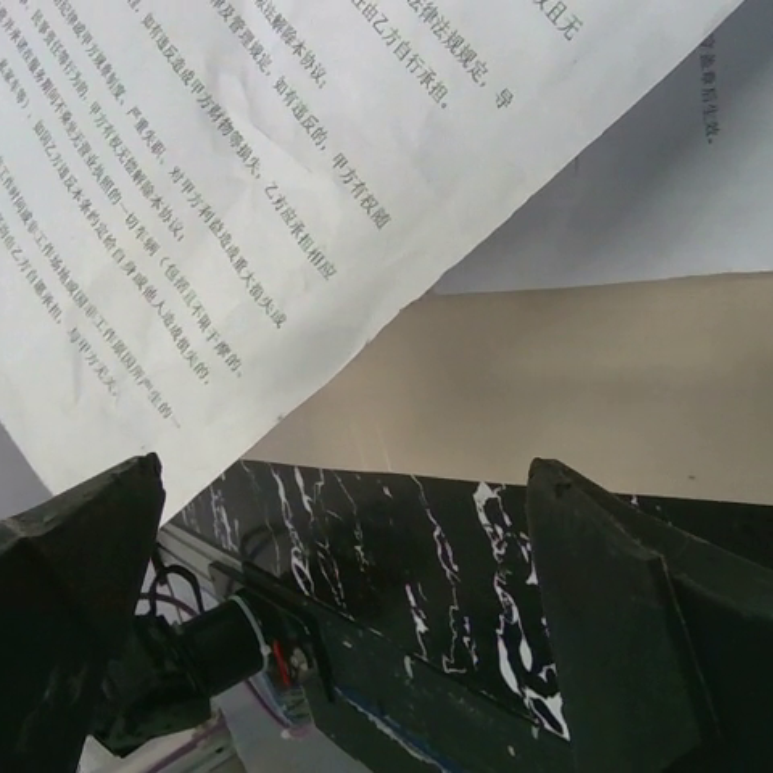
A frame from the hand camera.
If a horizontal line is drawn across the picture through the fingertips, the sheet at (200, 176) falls above it.
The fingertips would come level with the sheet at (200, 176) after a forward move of 6.3 centimeters.
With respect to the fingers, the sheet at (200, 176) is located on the left.
